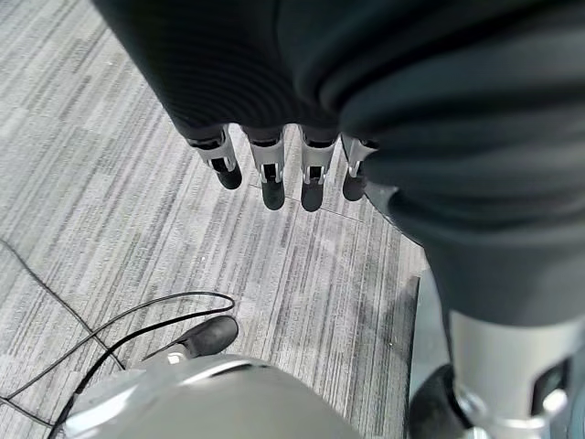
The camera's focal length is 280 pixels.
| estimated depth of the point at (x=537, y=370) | 72 millimeters |
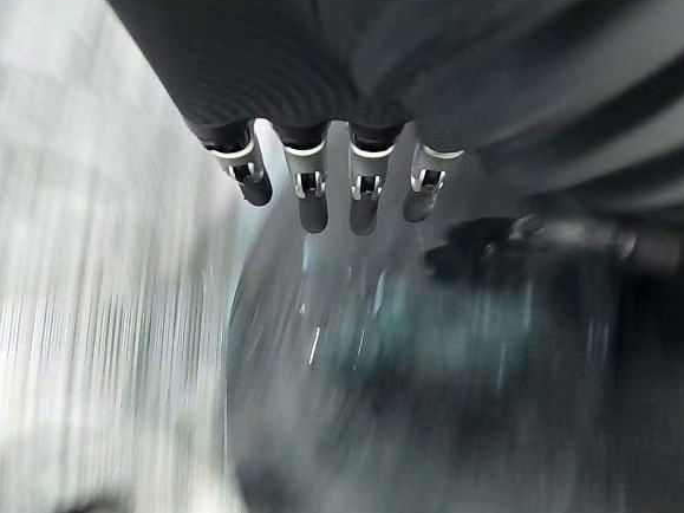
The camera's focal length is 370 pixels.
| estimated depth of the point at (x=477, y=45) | 65 millimeters |
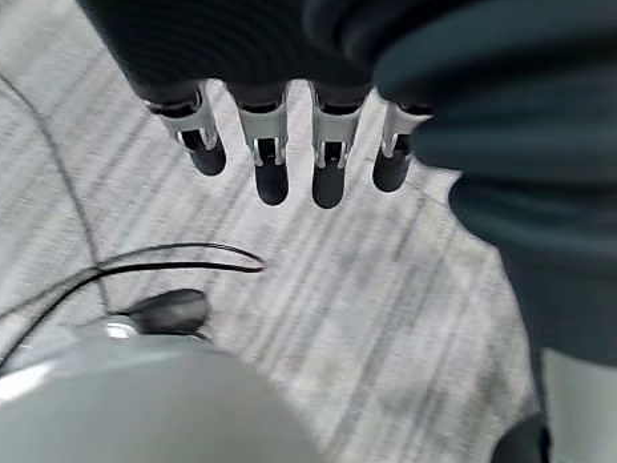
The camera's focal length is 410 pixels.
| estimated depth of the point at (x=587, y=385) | 75 millimeters |
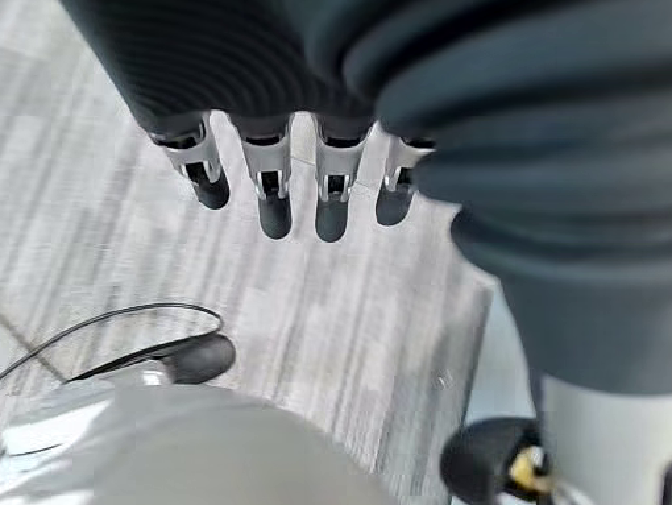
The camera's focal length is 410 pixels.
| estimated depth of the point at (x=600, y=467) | 138 millimeters |
